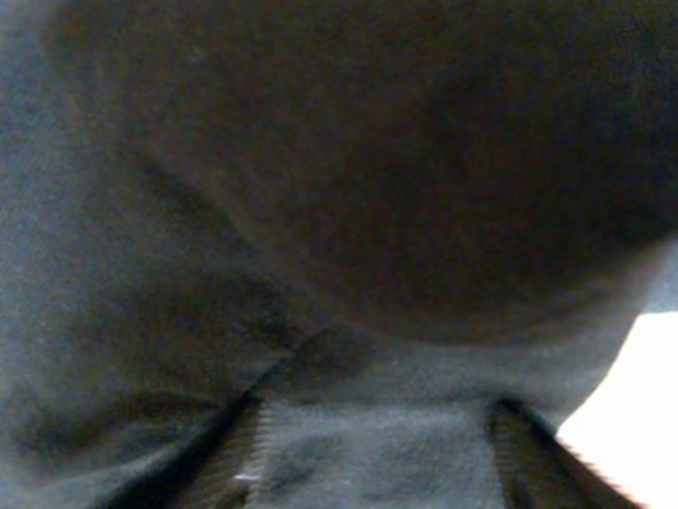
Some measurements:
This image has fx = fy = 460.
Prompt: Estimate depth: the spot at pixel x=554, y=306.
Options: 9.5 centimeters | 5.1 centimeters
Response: 9.5 centimeters

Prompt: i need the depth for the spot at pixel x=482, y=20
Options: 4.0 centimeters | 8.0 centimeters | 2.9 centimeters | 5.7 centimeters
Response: 8.0 centimeters

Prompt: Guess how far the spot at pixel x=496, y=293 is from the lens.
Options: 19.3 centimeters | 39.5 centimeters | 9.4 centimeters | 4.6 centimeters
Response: 9.4 centimeters

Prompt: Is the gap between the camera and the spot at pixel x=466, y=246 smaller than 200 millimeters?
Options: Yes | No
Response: Yes

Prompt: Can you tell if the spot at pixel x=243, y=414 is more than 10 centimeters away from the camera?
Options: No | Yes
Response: No

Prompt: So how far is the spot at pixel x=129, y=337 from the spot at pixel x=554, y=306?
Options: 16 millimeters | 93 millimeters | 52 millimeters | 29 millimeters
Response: 93 millimeters

